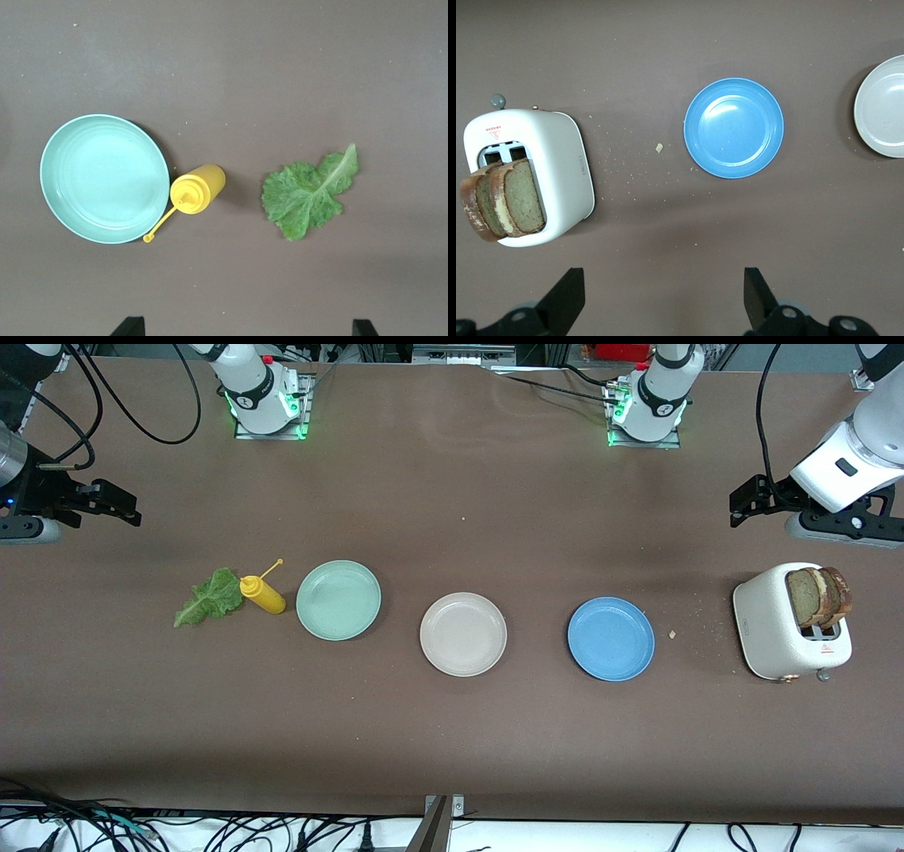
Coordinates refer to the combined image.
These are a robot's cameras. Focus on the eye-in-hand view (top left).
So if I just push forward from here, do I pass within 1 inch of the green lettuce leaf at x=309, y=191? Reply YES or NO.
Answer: NO
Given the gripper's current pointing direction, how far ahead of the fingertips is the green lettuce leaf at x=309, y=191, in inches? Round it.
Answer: 15 inches
